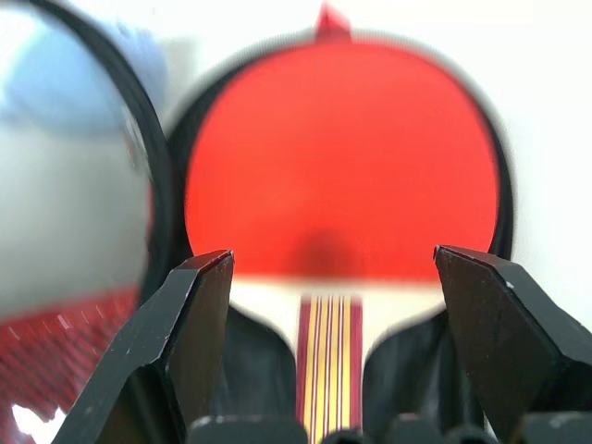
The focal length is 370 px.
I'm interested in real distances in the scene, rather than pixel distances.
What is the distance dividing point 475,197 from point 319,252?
3.19 inches

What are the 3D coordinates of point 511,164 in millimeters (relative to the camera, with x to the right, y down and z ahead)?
(118, -31, 195)

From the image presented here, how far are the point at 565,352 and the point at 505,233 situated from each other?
0.452 feet

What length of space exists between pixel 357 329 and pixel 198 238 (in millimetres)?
88

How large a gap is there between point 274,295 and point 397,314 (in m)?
0.06

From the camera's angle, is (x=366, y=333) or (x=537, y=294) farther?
(x=366, y=333)

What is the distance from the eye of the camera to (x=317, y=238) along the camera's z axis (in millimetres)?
180

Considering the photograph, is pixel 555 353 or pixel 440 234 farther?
pixel 440 234

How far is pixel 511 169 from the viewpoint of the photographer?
0.635ft

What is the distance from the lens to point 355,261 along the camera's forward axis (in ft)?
0.57

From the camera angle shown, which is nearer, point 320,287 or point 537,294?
point 537,294

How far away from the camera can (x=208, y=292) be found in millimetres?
79

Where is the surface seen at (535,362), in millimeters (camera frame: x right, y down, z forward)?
(43, 25, 63)

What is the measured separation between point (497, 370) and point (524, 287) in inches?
0.71

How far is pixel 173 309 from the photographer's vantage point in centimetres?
6.7

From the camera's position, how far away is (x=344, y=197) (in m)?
0.18

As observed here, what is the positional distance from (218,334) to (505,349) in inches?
2.41

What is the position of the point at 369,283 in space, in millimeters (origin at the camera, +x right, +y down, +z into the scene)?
(36, 29, 170)

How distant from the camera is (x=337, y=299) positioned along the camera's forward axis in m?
0.17

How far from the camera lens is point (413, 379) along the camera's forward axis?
159 mm

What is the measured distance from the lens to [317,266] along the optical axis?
175 mm
